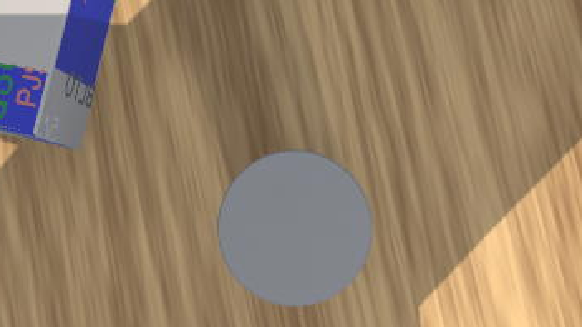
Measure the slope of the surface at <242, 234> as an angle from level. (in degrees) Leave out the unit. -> 0
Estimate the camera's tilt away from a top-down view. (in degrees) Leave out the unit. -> 6
